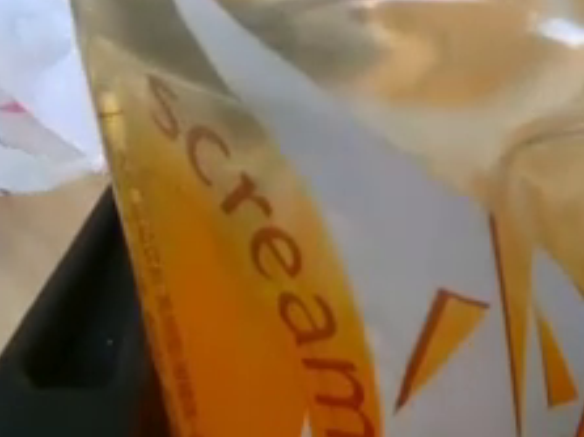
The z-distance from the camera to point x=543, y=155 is 6.3 centimetres.
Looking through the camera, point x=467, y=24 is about 6.0 centimetres away.
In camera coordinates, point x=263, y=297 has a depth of 7.2 centimetres.
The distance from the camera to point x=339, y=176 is 6.4 centimetres.
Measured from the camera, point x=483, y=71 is 6.1 centimetres away.
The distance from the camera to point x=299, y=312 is 7.1 centimetres.
